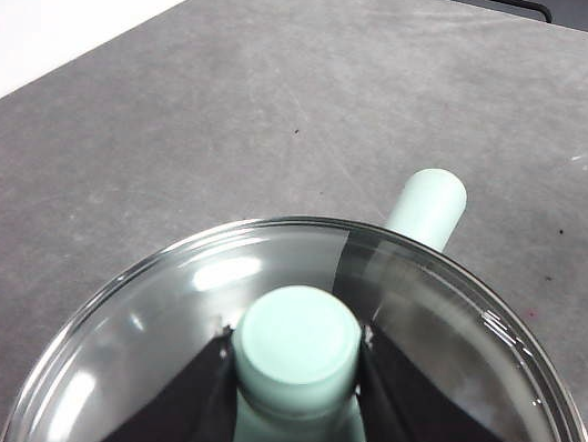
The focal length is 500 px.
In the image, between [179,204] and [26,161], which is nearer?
[179,204]

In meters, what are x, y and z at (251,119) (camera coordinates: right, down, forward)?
(-0.043, -0.101, 0.501)

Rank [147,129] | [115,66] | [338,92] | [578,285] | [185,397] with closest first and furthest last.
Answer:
1. [185,397]
2. [578,285]
3. [147,129]
4. [338,92]
5. [115,66]

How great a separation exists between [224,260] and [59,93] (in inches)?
17.13

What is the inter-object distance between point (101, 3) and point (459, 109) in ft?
1.378

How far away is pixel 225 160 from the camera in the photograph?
45.5cm

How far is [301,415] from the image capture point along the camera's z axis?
10.4 centimetres

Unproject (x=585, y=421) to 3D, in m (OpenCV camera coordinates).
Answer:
(0.167, 0.115, 0.289)

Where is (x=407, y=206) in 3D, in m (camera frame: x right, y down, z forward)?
(0.055, -0.007, 0.245)

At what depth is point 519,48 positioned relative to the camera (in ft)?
1.983

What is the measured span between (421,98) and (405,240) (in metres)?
0.380

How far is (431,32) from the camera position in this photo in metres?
0.633

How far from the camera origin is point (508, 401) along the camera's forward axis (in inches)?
6.26

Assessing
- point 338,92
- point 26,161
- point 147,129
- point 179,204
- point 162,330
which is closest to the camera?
point 162,330

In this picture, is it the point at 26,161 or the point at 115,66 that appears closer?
the point at 26,161

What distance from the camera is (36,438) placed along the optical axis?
144 millimetres

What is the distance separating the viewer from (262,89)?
0.540 m

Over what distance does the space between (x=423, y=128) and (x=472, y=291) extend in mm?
344

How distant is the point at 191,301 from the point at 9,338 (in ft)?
0.696

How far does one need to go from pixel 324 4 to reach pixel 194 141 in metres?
0.338

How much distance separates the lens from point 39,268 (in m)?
0.366

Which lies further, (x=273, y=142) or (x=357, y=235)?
(x=273, y=142)

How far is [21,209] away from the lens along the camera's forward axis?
0.409 m
